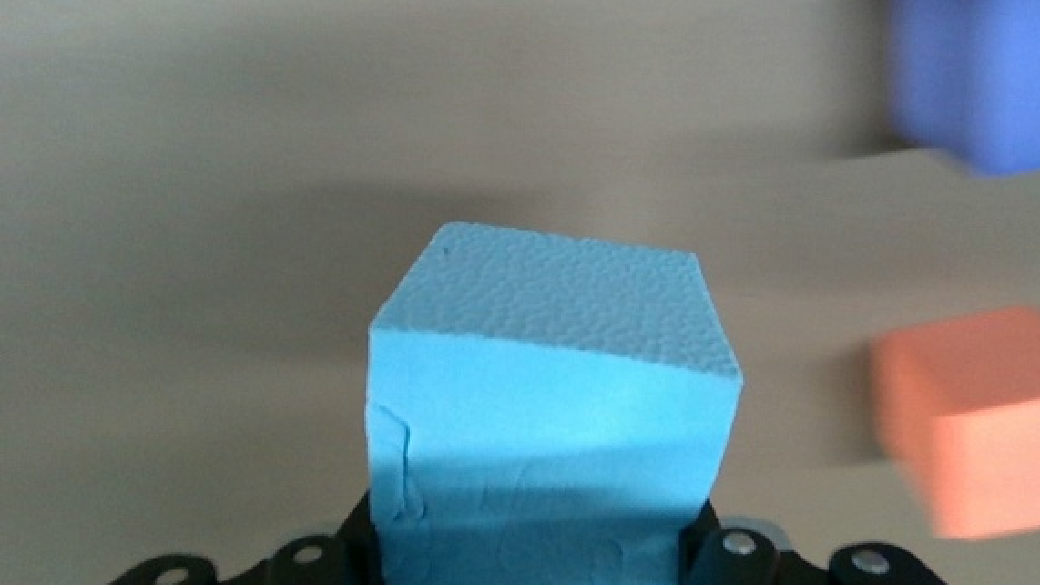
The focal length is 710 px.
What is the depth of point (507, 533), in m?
0.122
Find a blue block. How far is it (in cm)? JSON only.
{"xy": [549, 447], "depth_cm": 11.7}
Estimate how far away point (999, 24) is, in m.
0.194
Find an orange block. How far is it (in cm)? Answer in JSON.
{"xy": [1006, 420], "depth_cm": 25.3}
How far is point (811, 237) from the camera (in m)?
0.289
